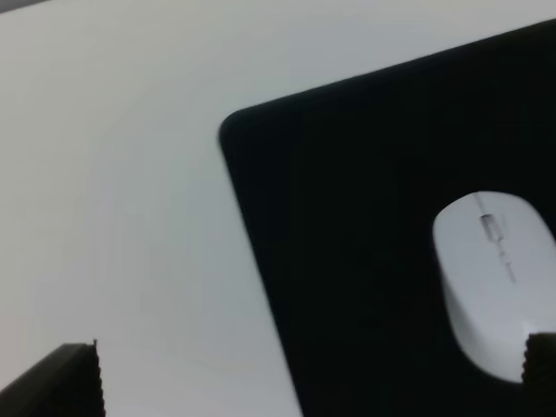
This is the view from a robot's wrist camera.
> What is the depth value of the spot at 365,388?
About 32.2 cm
> Tell me how much more distant the spot at 56,86 is than the mouse @ 502,280.
About 4.9 cm
> Give me the depth of the spot at 134,161.
About 34.6 cm
> So how far away from us is the spot at 198,101 in this picture?
About 35.2 cm
> How far is the mouse @ 502,280 to the spot at 365,388?
About 8.5 cm
